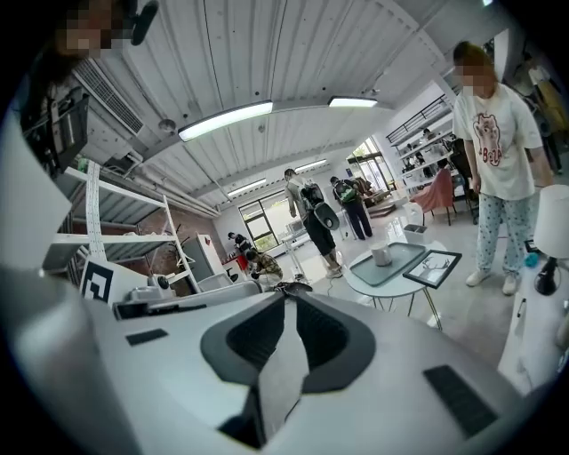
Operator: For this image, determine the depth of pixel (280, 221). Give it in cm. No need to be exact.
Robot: Pixel (280, 221) sits about 462 centimetres away.
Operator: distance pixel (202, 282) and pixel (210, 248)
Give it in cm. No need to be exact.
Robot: 102 centimetres
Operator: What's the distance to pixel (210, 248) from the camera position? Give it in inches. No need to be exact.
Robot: Looks like 90 inches.
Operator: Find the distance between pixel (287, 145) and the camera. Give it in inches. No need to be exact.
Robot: Depth: 121 inches.
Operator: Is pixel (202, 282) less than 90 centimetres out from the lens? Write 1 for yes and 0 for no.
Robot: 0
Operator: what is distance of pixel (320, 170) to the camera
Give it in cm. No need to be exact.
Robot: Somewhere near 502 centimetres.
